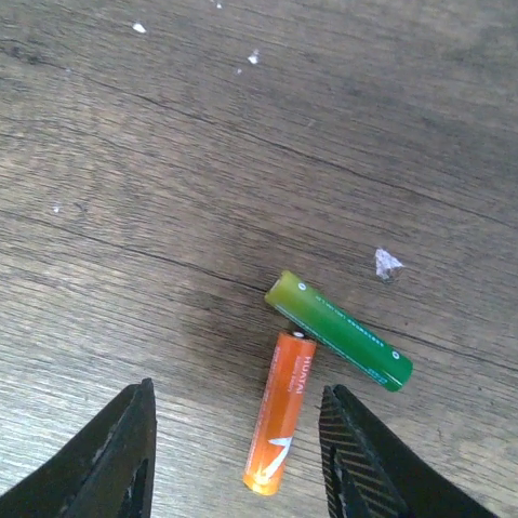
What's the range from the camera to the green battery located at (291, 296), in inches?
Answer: 4.3
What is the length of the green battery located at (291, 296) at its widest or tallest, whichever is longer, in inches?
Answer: 1.7
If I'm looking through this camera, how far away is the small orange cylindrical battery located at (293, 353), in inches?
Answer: 4.4
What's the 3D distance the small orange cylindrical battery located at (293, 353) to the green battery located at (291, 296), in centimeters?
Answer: 1.5
